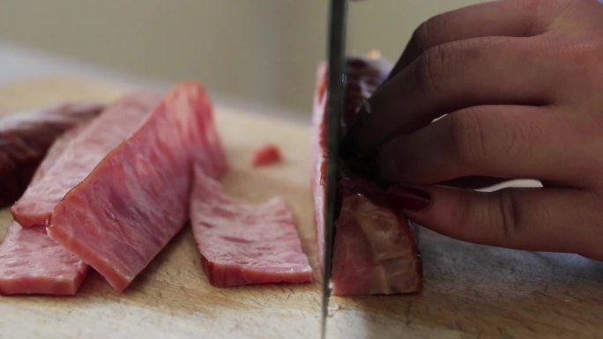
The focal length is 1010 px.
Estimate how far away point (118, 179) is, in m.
0.395
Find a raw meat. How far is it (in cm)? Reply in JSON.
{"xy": [361, 204], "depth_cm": 35.8}
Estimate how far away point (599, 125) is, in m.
0.350
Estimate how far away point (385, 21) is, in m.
0.380
